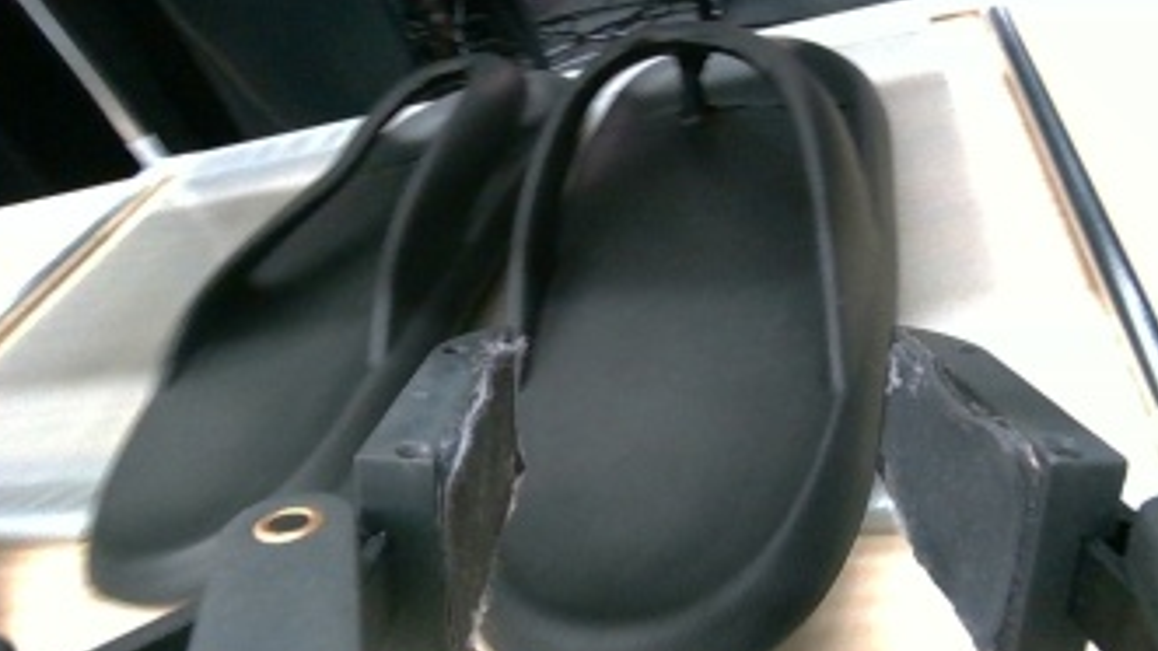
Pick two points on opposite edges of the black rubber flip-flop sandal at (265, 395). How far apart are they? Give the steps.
Physical span ≈ 21.1 cm
Opposite edges: (114, 593), (516, 68)
Span in the image = √((516 − 114)² + (593 − 68)²) = 661 px
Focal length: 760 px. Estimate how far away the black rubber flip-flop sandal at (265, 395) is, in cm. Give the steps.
Depth = focal length × physical span ÷ span in the image = 760 × 21.1 ÷ 661 = 24.3 cm
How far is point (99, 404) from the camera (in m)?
0.29
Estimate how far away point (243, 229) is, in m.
0.38
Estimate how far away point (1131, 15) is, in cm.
30.0
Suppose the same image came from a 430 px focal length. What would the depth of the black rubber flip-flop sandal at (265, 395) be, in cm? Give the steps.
Depth = focal length × physical span ÷ span in the image = 430 × 21.1 ÷ 661 = 13.7 cm
